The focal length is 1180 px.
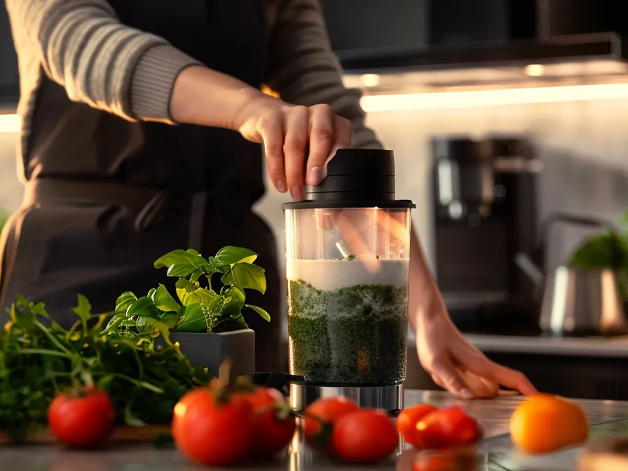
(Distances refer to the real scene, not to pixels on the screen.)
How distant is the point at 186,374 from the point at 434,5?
1734 mm

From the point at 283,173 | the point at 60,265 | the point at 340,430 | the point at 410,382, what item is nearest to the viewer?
the point at 340,430

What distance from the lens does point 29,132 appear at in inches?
62.7

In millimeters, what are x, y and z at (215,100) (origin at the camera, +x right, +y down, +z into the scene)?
(-92, -126, 1105)

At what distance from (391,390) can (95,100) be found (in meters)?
0.44

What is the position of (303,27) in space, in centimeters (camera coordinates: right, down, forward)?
(-2, -29, 165)

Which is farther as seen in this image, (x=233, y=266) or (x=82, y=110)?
(x=82, y=110)

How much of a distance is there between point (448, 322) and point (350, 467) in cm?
48

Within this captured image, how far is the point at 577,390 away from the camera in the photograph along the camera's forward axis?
88.3 inches

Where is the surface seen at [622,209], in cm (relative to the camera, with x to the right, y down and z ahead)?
(73, -6, 287)

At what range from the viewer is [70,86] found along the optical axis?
3.94 ft

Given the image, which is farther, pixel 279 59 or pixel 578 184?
pixel 578 184

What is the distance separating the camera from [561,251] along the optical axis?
294 cm

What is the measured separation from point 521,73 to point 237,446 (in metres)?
2.10

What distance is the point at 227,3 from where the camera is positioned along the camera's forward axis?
5.42ft

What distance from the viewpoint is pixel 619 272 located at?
251 cm

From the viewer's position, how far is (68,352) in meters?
0.87

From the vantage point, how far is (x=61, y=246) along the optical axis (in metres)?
1.48

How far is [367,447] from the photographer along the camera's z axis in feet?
2.51

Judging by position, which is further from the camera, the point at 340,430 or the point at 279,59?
the point at 279,59

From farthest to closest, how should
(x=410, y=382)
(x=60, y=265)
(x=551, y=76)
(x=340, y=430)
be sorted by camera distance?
(x=551, y=76) > (x=410, y=382) > (x=60, y=265) > (x=340, y=430)

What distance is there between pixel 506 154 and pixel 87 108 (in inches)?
52.1

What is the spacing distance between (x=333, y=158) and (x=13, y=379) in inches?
11.9
